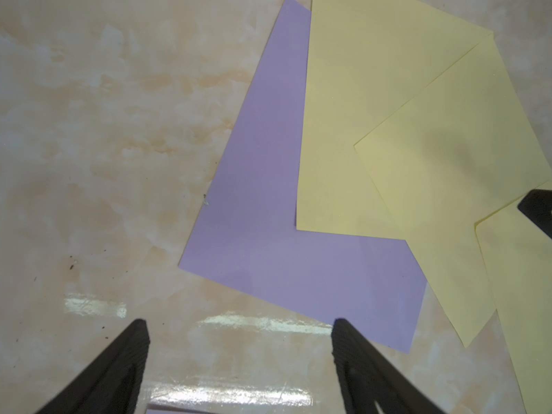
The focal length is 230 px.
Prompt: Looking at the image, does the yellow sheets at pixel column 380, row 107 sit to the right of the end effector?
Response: yes

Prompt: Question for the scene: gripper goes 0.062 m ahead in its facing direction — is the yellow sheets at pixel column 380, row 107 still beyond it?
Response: yes

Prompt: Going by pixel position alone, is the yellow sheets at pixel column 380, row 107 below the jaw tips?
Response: no

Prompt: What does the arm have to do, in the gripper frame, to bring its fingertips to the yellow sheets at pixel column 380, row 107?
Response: right by 0.112 m, then up by 0.067 m, then forward by 0.138 m

